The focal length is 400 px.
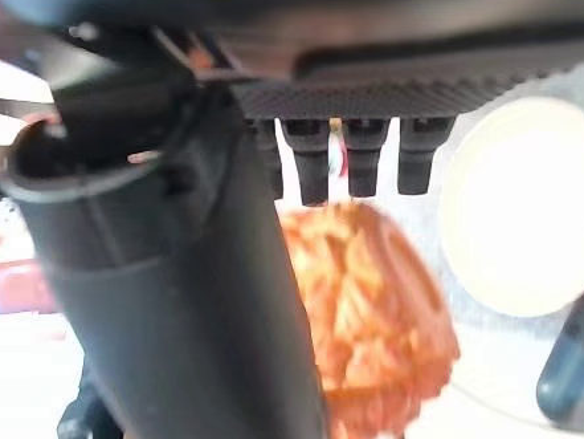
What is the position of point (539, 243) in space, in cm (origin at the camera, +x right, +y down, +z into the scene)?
(21.3, 2.0, 32.5)

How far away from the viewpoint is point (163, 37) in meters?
0.051

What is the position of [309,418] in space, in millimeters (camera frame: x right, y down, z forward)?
(3, 38, 75)

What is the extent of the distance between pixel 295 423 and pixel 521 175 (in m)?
0.346

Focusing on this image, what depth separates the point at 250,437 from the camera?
0.068 metres

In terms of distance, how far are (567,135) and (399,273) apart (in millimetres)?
284

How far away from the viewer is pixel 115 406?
64 millimetres

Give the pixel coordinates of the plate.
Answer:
[526,203]

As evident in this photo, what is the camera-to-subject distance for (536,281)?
32.4cm

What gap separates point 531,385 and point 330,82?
1.328ft

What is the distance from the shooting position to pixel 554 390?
313 mm

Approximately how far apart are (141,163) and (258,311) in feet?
0.088

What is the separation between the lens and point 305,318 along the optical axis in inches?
2.87

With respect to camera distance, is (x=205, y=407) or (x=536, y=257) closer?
(x=205, y=407)

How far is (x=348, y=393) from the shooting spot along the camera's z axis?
0.318ft

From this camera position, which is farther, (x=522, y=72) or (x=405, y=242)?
(x=405, y=242)

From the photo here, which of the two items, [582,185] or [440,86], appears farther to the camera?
[582,185]

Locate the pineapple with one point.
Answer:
(367, 311)

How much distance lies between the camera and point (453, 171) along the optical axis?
1.353 ft
